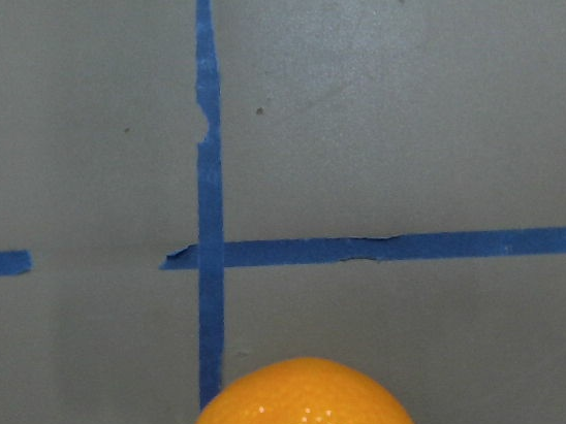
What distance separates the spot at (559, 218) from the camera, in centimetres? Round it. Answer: Close to 18 cm.
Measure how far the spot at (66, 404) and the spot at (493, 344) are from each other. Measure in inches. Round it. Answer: Roughly 6 in in a straight line.
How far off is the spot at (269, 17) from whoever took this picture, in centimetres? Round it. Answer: Roughly 20 cm from the viewpoint.
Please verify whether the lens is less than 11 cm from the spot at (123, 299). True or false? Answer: False.
